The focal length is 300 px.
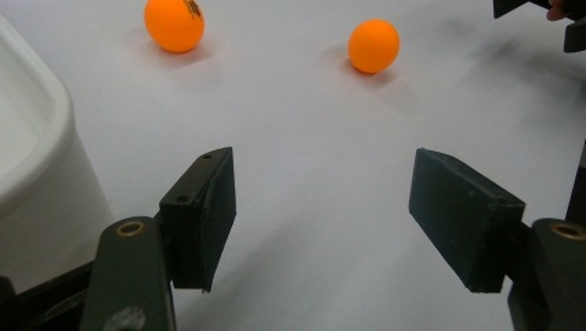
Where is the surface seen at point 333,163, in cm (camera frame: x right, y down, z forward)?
(2.5, -0.1, 18.6)

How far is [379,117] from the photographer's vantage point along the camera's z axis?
8.66 inches

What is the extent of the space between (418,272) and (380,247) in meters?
0.022

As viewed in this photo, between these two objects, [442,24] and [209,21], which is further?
[442,24]

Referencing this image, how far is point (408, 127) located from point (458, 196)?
0.490 ft

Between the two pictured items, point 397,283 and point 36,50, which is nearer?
point 397,283

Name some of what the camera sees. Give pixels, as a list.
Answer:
- tray (31,179)

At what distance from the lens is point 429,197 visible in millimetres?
93

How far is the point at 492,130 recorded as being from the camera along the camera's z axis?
0.775 feet

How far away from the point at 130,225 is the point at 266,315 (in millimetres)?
82

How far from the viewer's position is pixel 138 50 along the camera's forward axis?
218mm

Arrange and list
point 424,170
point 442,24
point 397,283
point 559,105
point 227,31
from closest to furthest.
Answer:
1. point 424,170
2. point 397,283
3. point 227,31
4. point 559,105
5. point 442,24

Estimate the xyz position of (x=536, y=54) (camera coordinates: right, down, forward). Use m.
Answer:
(0.272, -0.125, 0.332)

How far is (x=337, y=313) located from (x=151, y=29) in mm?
209

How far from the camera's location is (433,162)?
3.59 inches

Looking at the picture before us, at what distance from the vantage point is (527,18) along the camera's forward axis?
389 mm

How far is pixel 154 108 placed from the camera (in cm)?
18.7

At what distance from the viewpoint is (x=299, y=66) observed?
24.1 centimetres
